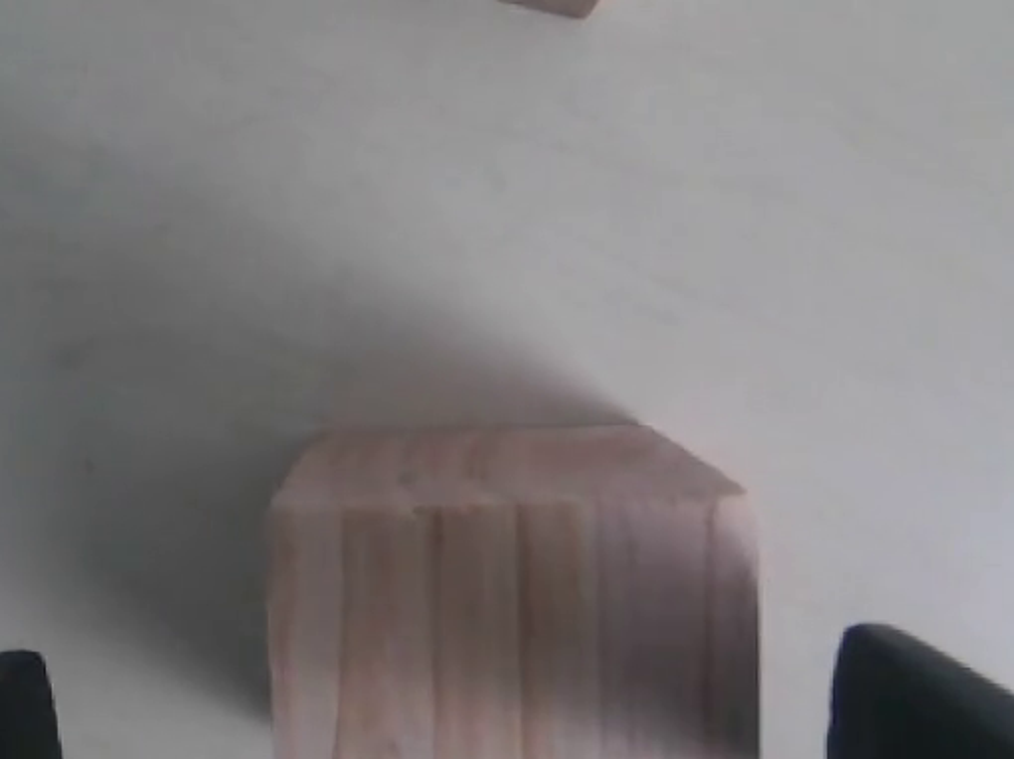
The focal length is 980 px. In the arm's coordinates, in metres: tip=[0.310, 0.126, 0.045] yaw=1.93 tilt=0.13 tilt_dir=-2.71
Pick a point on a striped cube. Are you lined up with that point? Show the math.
Striped cube: at (509, 656)
Spot straight below the gripper: (439, 702)
Error right in the image ≈ 0.009 m
Error up in the image ≈ 0.006 m
Image right, in the arm's axes = (cos(yaw), sin(yaw)) = (cos(1.93), sin(1.93)) = (-0.352, 0.936)
Image up, in the arm's axes = (-sin(yaw), cos(yaw)) = (-0.936, -0.352)
Move = error right · image right + error up · image up = 0.009 · (-0.352, 0.936) + 0.006 · (-0.936, -0.352) = (-0.009, 0.006) m
New position = tip + move = (0.310, 0.126) + (-0.009, 0.006) = (0.301, 0.132) m
Length of the move = √((-0.009)² + 0.006²) = 0.011 m
Lined up (within 0.02 m)? 0.011 < 0.02, so yes
